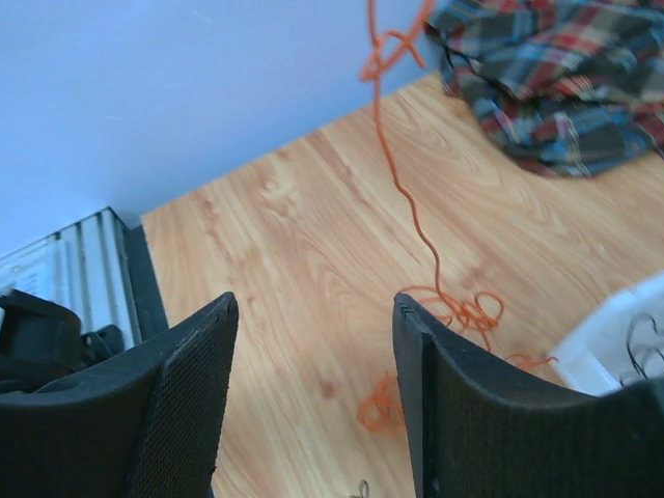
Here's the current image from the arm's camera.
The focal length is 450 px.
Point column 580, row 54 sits 50.2 cm from the camera.
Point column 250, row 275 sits 48.0 cm from the camera.
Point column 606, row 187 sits 44.6 cm from the camera.
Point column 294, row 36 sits 57.2 cm from the camera.
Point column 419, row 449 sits 10.7 cm from the camera.
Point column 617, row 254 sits 39.7 cm from the camera.
